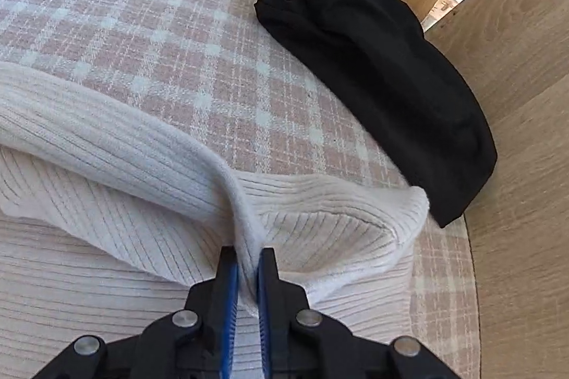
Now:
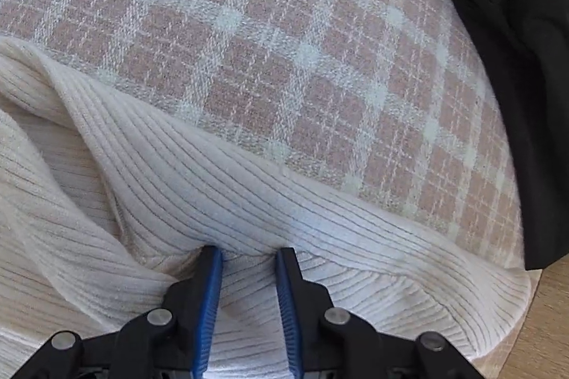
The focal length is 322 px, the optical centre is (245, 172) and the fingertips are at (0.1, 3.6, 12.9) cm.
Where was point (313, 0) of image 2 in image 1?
[144, 50]
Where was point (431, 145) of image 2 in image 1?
[267, 130]
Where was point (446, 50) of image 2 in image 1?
[266, 64]
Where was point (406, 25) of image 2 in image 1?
[223, 53]
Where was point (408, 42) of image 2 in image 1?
[227, 63]
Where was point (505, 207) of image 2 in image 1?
[381, 174]
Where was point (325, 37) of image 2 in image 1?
[154, 71]
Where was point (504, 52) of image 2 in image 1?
[323, 49]
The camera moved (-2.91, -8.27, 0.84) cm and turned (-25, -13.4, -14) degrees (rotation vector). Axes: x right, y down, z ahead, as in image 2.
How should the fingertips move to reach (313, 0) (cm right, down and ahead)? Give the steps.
In image 1: (144, 50)
Lens distortion: noticeable, but triangulation still works here
Without the rotation = (144, 50) rotated by (25, 13.4, 14) degrees = (265, -167)
Disparity in y = -167 - 0 = -167 px
Pixels from centre = -167 - 172 = -339 px
Depth = (focal length * move down - pixels from centre * move ahead) / disparity = (322 * (-8.27) - (-339) * 0.84) / (-167) = (-2662.94 - (-284.76)) / (-167) = -2378.18 / (-167) = 14.2 cm
Right of the camera ~ 3.4 cm
Down from the camera ~ -8.6 cm
Offset = (right, down, depth) - fingertips = (3.4, -8.6, 14.2) - (0.1, 3.6, 12.9) = (3.3, -12.2, 1.3) cm
Between the fingers? no
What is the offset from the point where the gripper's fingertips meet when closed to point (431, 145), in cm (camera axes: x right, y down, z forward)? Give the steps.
In image 1: (267, 130)
Lens distortion: noticeable, but triangulation still works here
Without the rotation = (267, 130) rotated by (25, 13.4, 14) degrees = (389, -19)
Disparity in y = -19 - 145 = -164 px
Pixels from centre = -19 - 172 = -191 px
Depth = (focal length * move down - pixels from centre * move ahead) / disparity = (322 * (-8.27) - (-191) * 0.84) / (-164) = (-2662.94 - (-160.44)) / (-164) = -2502.5 / (-164) = 15.3 cm
Right of the camera ~ 10.1 cm
Down from the camera ~ -1.4 cm
Offset = (right, down, depth) - fingertips = (10.1, -1.4, 15.3) - (0.1, 3.6, 12.9) = (10.0, -5.0, 2.4) cm
Between the fingers? no
